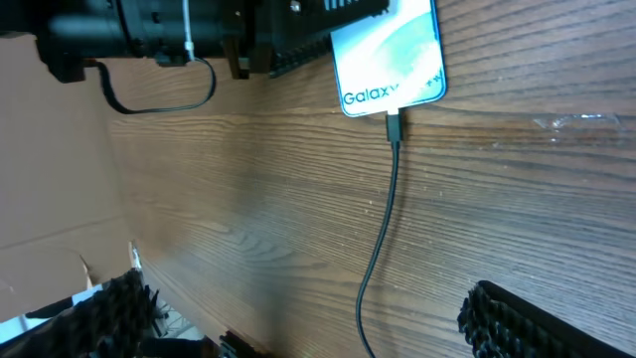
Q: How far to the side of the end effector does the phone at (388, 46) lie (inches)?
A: 2 in to the right
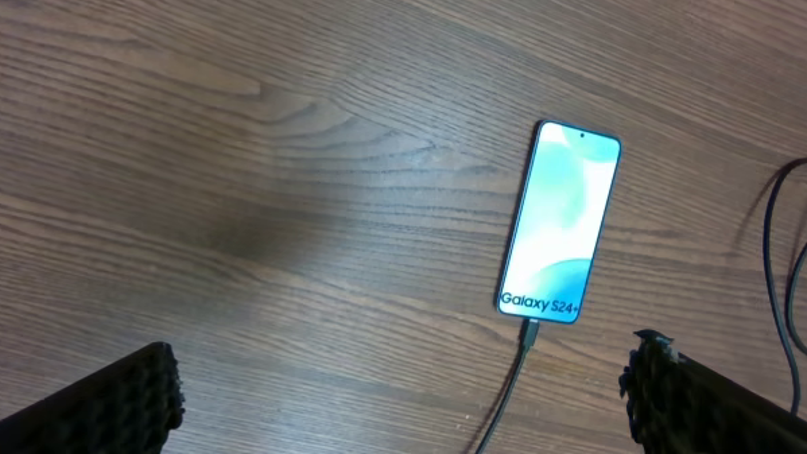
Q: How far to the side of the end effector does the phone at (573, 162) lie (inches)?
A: 6 in to the right
